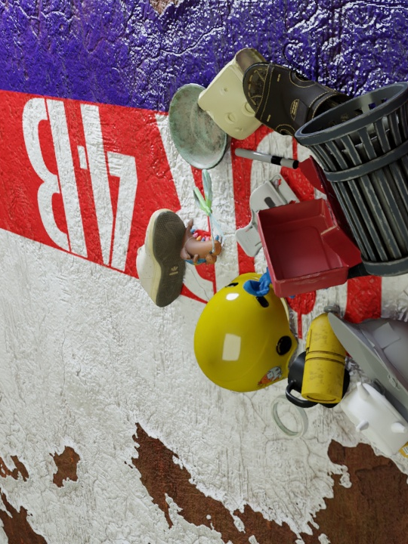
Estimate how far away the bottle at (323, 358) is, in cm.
120.8
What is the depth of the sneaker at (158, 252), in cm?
148.1
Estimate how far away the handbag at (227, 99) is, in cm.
117.2
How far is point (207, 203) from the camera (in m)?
1.314
